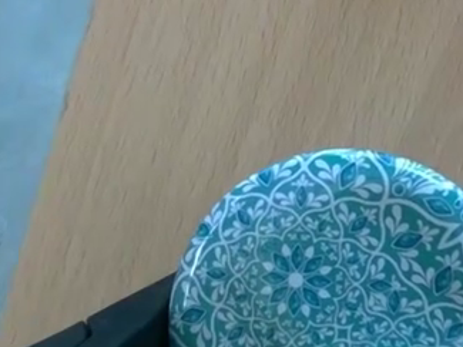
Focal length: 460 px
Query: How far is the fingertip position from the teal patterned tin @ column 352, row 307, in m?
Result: 0.033 meters
